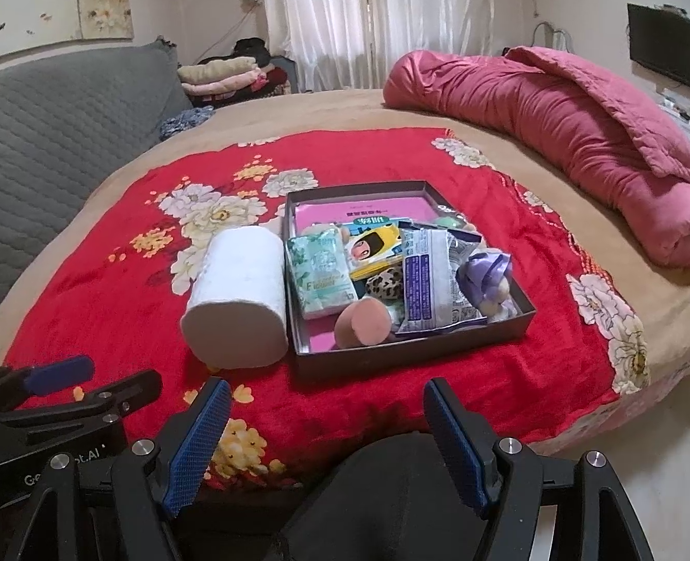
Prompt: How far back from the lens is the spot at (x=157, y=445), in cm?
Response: Looks like 6.7 cm.

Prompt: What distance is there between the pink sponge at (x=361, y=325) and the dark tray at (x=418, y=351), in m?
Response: That's roughly 0.055 m.

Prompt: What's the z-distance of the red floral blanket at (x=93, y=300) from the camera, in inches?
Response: The depth is 13.8 in.

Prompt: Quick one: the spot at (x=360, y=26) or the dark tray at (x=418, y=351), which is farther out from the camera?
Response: The spot at (x=360, y=26) sits farther back.

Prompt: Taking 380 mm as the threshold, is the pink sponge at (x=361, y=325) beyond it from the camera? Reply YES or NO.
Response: NO

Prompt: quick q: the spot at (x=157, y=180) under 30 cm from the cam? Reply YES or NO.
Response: NO

